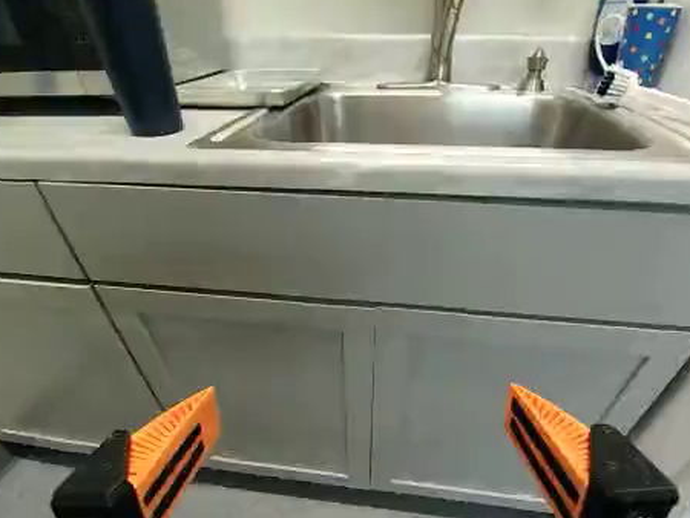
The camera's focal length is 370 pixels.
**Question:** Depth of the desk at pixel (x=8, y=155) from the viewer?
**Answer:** approximately 0.47 m

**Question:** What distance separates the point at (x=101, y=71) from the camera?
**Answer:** approximately 0.58 m

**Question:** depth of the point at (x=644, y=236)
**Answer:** approximately 0.37 m

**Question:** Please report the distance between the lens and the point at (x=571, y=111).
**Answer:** approximately 0.66 m

